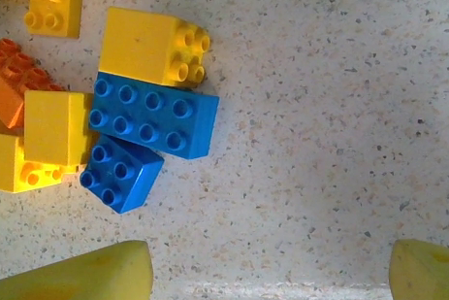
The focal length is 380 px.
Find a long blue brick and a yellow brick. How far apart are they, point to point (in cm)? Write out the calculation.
Long blue brick: pixel (169, 119), depth ≈ 18.5 cm
Yellow brick: pixel (158, 49), depth ≈ 17.3 cm
Difference across the image ≈ 3.2 cm
Depth difference = 18.5 − 17.3 = 1.2 cm
Total distance = √(difference across the image² + depth difference²) = √(3.2² + 1.2²) = 3.4 cm
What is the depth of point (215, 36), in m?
0.198
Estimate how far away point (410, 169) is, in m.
0.169
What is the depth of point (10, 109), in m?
0.204
